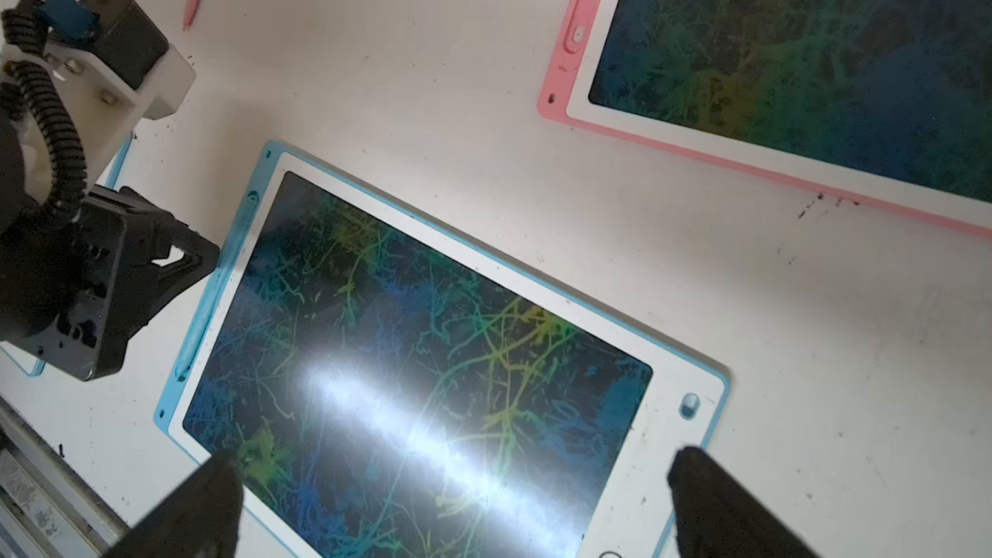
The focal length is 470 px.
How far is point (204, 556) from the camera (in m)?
0.085
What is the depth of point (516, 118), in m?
0.252
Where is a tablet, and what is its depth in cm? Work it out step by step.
Location: (455, 425)
Endpoints: (195, 319), (654, 557)
Size in the image = √((654 − 195)² + (557 − 319)²) = 517 px
Actual size ≈ 28.1 cm
Distance = focal length × actual size / size in the image = 470 × 28.1 / 517 = 25.5 cm
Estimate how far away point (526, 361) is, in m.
0.233
